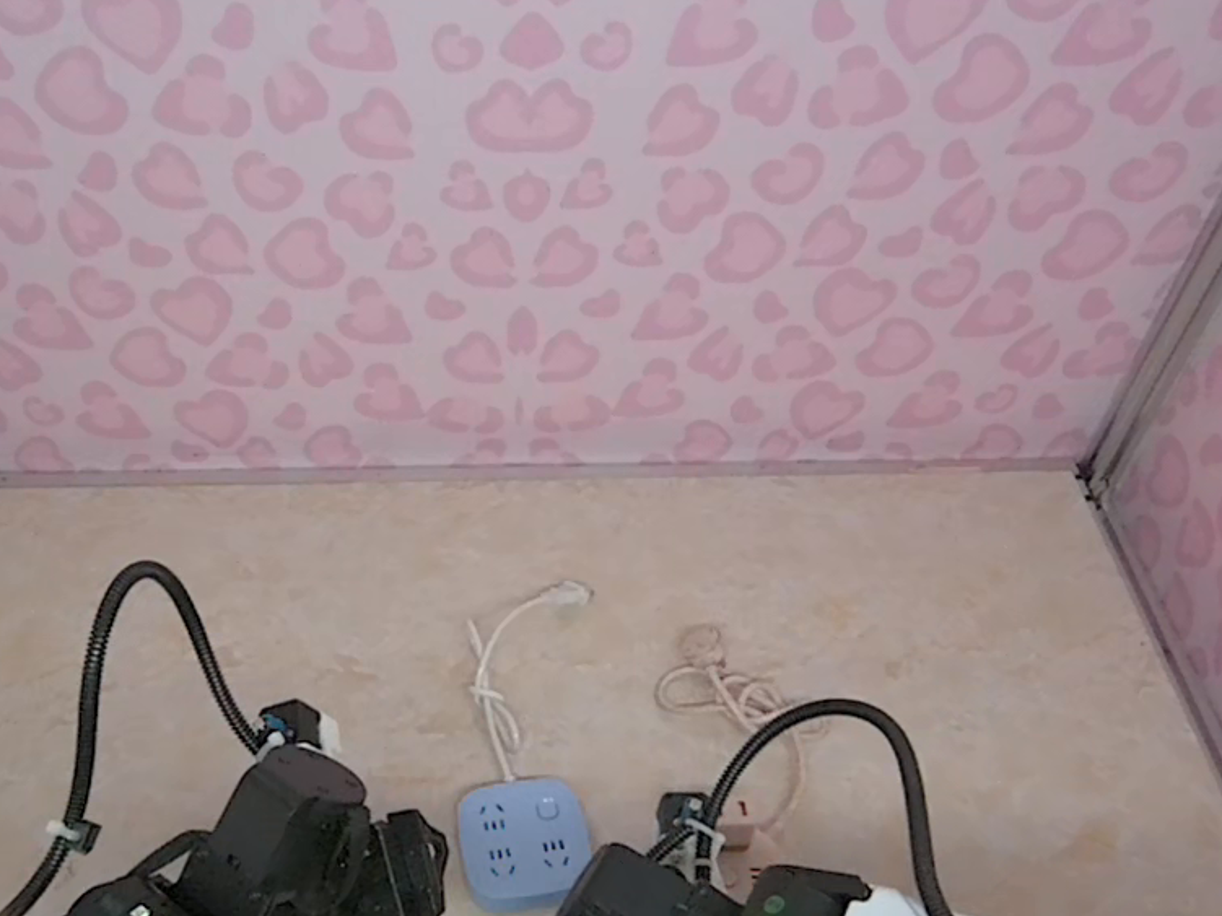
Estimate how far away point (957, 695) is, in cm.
106.6
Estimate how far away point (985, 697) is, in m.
1.068
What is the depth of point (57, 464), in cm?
126.4
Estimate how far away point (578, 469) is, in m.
1.261
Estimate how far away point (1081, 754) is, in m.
1.027
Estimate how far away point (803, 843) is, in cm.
96.6
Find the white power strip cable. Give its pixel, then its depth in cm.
(567, 594), 111.2 cm
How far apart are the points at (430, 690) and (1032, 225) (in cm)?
65.9
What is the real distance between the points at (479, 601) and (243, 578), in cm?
22.7
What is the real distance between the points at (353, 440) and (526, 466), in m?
0.180
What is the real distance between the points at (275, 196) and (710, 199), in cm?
36.9
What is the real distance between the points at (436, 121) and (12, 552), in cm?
58.0
